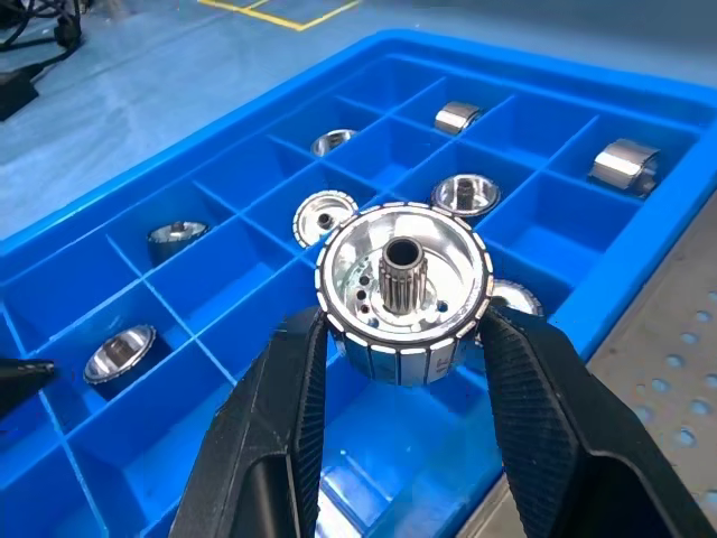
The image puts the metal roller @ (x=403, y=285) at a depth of 9.7 centimetres.
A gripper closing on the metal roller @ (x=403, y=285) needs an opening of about 3.9 centimetres.
